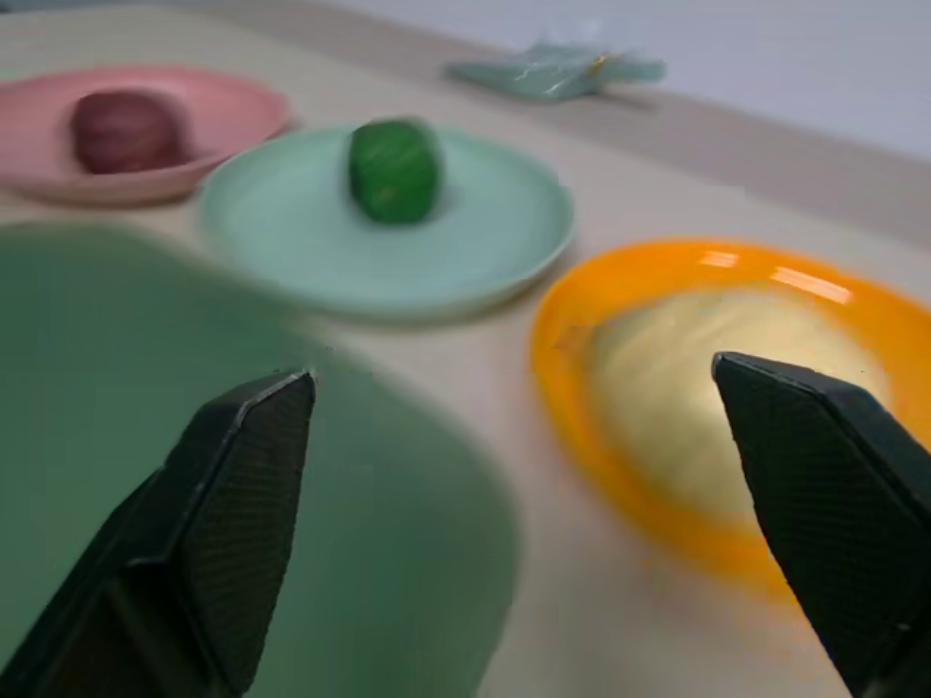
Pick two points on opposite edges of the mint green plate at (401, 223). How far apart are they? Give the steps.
True size ≈ 18.4 cm
Opposite edges: (199, 217), (571, 229)
Size in the image = √((571 − 199)² + (229 − 217)²) = 372 px
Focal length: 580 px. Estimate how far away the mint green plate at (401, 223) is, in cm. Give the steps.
Depth = focal length × true size ÷ size in the image = 580 × 18.4 ÷ 372 = 28.7 cm
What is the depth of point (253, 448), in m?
0.073
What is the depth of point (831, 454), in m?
0.070
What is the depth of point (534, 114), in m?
0.473
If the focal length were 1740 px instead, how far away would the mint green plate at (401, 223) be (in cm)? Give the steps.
Depth = focal length × true size ÷ size in the image = 1740 × 18.4 ÷ 372 = 86.1 cm
